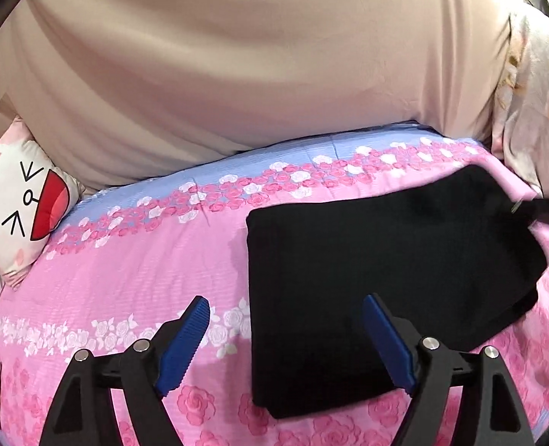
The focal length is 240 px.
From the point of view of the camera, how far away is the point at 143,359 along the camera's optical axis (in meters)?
0.06

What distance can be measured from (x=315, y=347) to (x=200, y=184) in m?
0.38

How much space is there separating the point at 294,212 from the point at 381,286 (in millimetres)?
139

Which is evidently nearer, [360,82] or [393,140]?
[360,82]

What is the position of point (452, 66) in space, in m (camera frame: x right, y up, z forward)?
(0.393, 0.363, 0.324)

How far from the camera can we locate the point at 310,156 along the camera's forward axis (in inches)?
18.43

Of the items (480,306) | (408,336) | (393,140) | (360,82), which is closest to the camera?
(408,336)

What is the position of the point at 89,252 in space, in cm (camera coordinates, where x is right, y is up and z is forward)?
(-34.9, -5.1, 33.8)

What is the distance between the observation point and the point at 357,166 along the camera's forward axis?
0.42 meters

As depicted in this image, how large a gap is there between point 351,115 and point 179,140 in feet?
1.20

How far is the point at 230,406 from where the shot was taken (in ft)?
0.49

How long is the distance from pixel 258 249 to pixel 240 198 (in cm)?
14.5

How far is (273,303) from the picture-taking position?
0.21 m

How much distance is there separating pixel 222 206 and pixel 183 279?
0.15 metres

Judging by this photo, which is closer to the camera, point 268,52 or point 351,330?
point 351,330

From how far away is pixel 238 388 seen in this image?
0.531ft

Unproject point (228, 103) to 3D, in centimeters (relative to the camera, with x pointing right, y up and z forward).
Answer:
(-8.5, 21.6, 38.1)

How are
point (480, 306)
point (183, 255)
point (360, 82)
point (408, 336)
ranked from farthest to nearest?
point (360, 82), point (183, 255), point (480, 306), point (408, 336)

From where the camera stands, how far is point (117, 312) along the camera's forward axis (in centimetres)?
23.4

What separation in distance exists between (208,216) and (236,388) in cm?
25.8

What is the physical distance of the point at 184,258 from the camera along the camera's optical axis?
29.4cm

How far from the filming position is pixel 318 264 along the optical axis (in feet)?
0.77

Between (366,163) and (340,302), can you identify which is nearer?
(340,302)
